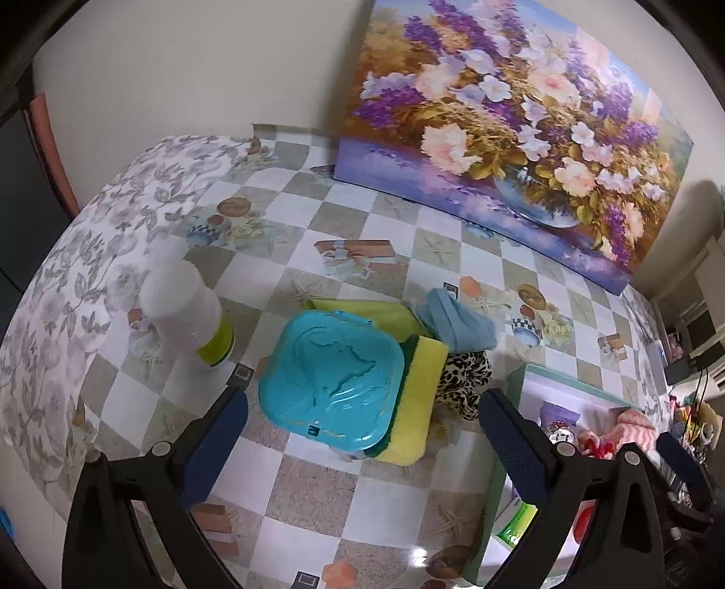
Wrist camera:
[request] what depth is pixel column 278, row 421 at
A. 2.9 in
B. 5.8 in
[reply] B
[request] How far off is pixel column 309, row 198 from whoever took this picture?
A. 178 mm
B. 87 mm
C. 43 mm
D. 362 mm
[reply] D
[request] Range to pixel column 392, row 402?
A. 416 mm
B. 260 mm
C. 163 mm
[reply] C
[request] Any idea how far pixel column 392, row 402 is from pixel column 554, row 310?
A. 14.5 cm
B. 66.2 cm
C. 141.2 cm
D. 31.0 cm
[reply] D
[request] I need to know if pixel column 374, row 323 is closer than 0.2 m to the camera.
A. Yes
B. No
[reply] B
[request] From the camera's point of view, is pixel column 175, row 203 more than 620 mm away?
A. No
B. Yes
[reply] A
